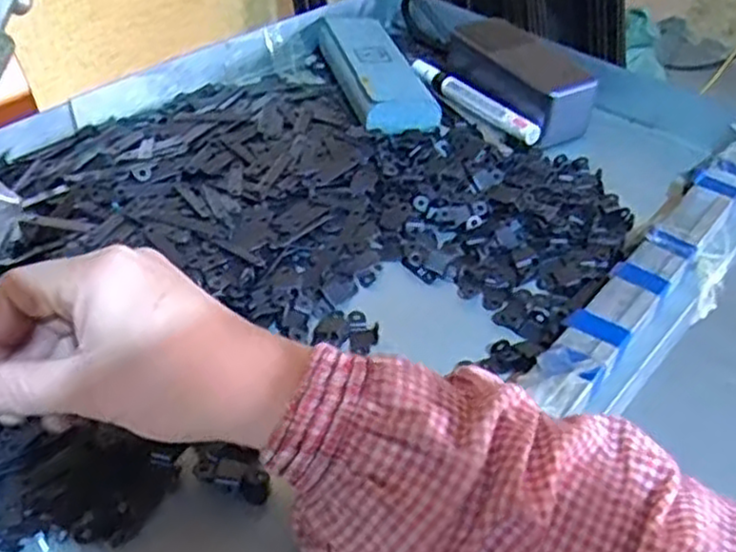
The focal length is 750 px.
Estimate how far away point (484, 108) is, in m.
0.595
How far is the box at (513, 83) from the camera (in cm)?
60.7
